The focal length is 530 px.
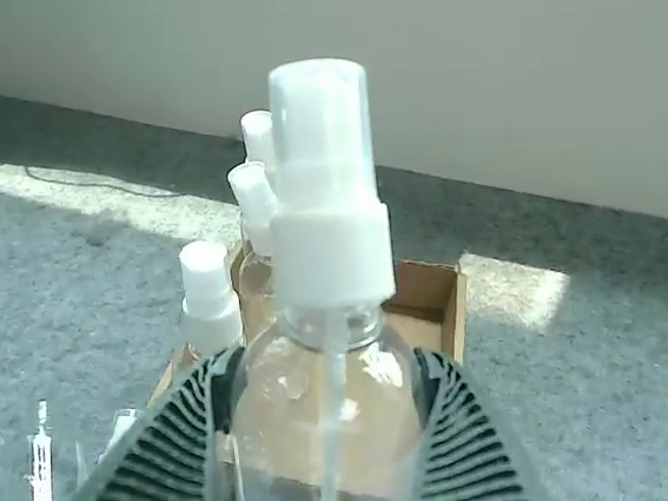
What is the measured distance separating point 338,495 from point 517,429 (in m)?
0.24

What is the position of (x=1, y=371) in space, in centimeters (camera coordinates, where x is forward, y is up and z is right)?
(32.6, -7.4, -20.1)

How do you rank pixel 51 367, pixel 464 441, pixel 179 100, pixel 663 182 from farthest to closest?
pixel 179 100
pixel 663 182
pixel 51 367
pixel 464 441

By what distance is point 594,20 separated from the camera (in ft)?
1.23

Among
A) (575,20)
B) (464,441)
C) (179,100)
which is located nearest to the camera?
(464,441)

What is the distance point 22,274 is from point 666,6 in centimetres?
48.4

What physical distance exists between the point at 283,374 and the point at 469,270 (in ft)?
1.04

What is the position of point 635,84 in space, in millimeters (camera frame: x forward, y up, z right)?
(392, 123, 224)

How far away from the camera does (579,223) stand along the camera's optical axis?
443 mm

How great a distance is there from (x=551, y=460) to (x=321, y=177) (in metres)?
0.26

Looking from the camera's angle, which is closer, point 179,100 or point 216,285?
point 216,285

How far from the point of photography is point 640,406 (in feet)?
1.03

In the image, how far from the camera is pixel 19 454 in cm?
28.7

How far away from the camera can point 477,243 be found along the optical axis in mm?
422

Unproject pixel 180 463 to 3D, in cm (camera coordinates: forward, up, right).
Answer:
(8.7, -3.5, -2.5)

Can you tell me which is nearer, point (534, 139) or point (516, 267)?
point (516, 267)

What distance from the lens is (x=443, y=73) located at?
43.1 cm

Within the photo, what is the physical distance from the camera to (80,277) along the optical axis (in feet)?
1.27

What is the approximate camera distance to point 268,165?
27.4cm

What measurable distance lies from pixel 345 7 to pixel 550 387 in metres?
0.32

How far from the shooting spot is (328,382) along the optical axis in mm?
99

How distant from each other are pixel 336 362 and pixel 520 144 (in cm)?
39.9

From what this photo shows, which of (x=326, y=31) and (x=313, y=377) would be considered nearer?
(x=313, y=377)
